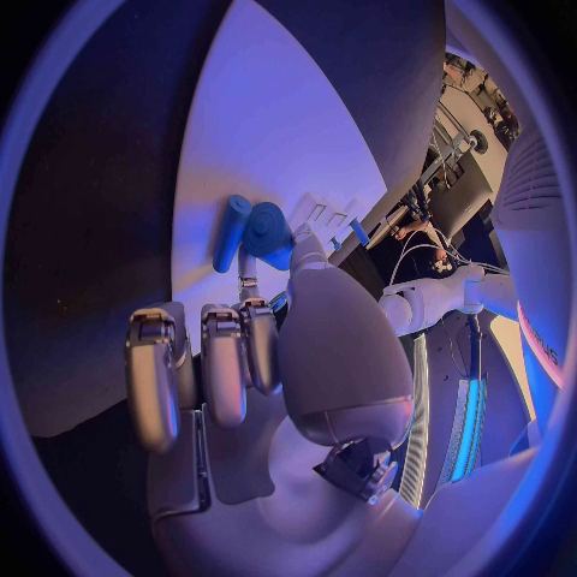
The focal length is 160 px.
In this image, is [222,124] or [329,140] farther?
[329,140]

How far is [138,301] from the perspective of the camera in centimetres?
10.0

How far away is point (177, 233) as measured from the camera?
8.3cm

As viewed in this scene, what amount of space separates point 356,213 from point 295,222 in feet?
0.526

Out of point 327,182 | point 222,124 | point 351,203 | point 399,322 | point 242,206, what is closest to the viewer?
point 222,124

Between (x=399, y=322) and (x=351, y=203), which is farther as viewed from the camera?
(x=399, y=322)

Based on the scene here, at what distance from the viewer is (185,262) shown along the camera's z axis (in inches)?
4.15

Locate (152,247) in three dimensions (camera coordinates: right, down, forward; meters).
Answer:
(-0.082, -0.020, 0.080)

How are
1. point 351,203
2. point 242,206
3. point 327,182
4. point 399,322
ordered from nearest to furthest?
point 242,206 → point 327,182 → point 351,203 → point 399,322

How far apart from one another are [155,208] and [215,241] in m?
0.049

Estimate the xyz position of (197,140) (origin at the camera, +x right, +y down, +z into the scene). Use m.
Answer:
(-0.037, -0.051, 0.054)

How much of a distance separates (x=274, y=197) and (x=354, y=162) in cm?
9.6

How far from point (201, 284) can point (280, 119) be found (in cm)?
12.4

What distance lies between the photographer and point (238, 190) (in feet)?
0.300

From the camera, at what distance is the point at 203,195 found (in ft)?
0.255

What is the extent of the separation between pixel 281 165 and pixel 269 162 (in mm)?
11

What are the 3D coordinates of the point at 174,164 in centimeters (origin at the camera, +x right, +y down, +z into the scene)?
(-5.1, -4.7, 5.8)

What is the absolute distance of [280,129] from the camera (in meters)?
0.074

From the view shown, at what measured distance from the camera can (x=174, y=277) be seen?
0.108m

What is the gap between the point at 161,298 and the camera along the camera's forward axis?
0.387ft

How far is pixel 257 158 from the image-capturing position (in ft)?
0.267

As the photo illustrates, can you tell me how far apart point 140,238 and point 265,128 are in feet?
0.279

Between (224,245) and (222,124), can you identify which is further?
(224,245)
